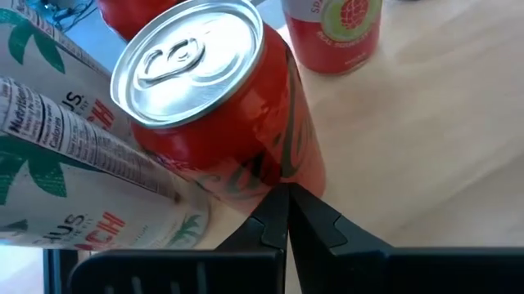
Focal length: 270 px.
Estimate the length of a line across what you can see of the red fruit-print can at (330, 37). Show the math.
Real size: about 6.0 cm
Opposite edges: (292, 37), (377, 37)
Size in pixels = 377 - 292 = 85 px
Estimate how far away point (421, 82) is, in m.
0.186
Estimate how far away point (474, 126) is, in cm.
16.4
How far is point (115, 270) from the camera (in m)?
0.035
